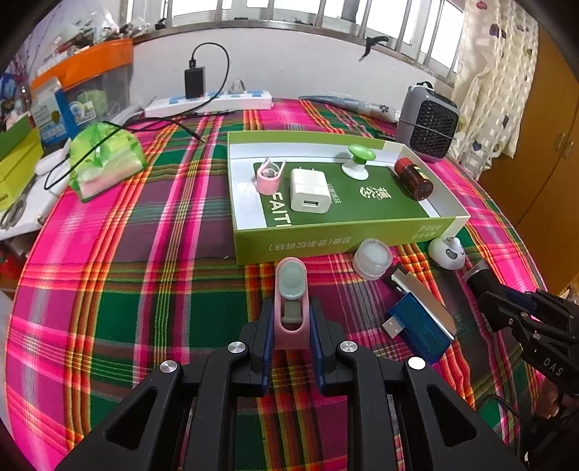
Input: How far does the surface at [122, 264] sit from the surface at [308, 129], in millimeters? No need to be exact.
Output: around 305 millimetres
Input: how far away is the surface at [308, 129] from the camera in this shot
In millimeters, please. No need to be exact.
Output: around 310 millimetres
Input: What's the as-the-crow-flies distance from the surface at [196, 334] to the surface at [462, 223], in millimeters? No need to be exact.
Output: around 263 millimetres
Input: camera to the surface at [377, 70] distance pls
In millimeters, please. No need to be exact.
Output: around 500 millimetres
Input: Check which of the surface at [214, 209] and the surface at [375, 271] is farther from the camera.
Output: the surface at [214, 209]
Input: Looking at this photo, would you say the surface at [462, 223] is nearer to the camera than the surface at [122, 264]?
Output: no
